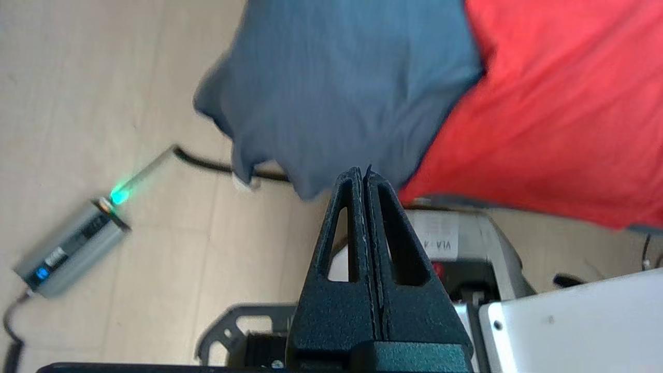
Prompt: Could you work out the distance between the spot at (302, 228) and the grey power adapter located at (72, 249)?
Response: 56.7 cm

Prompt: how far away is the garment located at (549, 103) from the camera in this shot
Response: 37.0 cm

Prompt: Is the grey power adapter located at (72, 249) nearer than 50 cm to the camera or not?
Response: No

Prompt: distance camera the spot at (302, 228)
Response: 92.6 cm

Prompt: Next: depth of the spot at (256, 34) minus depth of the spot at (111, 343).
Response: -46.1 cm

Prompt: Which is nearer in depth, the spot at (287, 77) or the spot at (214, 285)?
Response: The spot at (287, 77)

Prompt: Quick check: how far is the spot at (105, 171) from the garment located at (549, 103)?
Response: 97.0 cm

